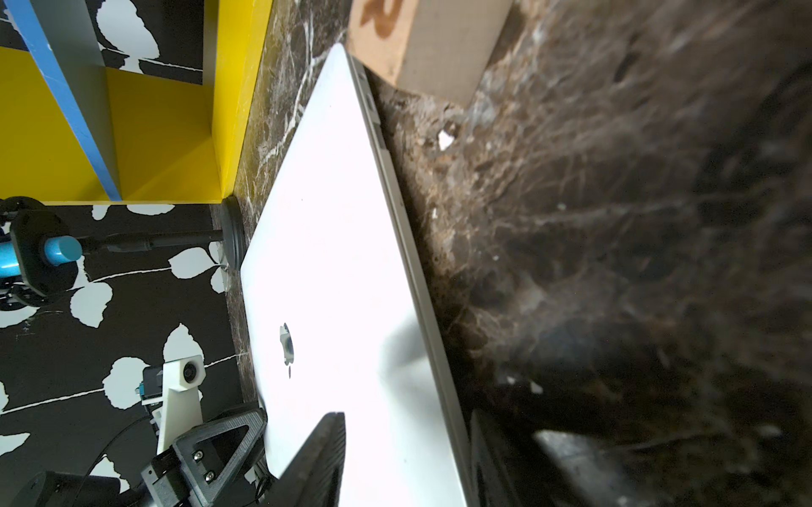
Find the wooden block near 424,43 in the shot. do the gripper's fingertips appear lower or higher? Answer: lower
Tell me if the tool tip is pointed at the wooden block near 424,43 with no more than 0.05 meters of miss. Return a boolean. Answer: false
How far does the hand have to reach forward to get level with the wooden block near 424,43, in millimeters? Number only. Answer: 21
